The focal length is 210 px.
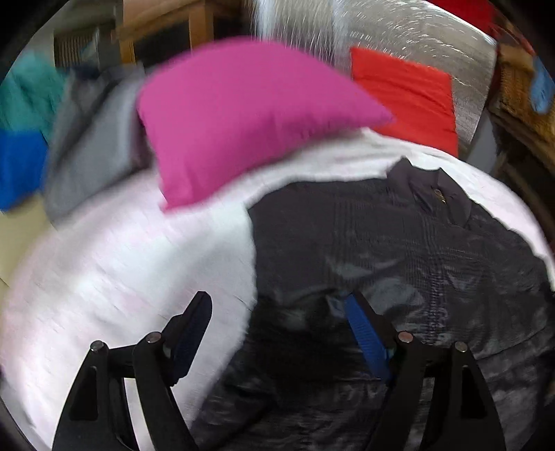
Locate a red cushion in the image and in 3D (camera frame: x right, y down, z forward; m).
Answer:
[409,97], at (0.415, -0.439, 0.461)

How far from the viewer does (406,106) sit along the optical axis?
0.465 metres

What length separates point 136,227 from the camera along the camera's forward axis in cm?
24.1

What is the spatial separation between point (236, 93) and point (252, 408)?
1.060 feet

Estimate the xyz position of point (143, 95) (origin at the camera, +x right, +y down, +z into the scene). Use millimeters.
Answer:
(-234, -250, 255)

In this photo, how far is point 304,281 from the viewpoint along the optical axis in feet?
0.479

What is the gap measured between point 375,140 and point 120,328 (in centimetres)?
52.6

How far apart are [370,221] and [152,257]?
233 millimetres

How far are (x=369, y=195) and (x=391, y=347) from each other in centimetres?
22.0

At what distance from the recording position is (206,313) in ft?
0.320

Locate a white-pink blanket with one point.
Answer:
(121, 260)

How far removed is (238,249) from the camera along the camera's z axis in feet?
0.730

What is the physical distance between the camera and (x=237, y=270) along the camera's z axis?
207 mm

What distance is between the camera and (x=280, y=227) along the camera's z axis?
0.616ft

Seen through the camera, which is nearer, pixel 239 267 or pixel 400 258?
pixel 400 258

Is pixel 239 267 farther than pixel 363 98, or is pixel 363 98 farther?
pixel 363 98

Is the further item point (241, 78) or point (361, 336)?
point (241, 78)

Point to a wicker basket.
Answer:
(520, 94)

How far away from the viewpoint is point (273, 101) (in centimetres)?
22.9

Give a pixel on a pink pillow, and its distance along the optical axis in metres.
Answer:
(243, 115), 0.223 metres

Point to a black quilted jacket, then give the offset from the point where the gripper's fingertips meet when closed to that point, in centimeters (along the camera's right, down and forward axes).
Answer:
(399, 250), offset (10.7, -2.4, 3.4)

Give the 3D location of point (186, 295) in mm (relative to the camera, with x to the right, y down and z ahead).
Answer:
(-87, 55, 185)
